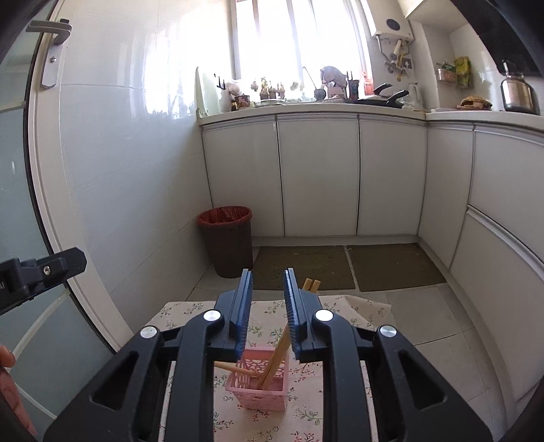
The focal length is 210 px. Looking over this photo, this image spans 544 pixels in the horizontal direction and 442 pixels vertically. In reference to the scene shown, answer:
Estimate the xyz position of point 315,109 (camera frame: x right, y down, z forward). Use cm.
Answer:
(22.1, -54.5, 86.3)

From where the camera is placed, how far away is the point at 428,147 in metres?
0.811

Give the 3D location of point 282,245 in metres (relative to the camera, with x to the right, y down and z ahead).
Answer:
(0.082, 0.123, 1.230)

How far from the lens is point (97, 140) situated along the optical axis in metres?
0.402

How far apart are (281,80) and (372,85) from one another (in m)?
0.704

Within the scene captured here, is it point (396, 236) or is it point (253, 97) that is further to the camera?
point (253, 97)

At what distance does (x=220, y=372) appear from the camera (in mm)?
311

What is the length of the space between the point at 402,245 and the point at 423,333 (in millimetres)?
671

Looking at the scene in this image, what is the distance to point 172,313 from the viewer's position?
17.83 inches

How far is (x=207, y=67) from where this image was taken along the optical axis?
38.41 inches

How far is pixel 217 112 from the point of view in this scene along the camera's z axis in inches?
44.20

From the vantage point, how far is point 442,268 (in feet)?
2.559

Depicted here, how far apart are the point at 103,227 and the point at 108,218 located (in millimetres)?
35

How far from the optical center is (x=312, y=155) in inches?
38.12

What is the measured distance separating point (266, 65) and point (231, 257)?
1.499m

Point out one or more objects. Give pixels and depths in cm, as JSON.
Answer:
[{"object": "pink basket", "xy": [257, 393], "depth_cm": 19.6}]

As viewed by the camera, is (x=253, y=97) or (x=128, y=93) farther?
(x=253, y=97)

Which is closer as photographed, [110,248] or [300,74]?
[110,248]
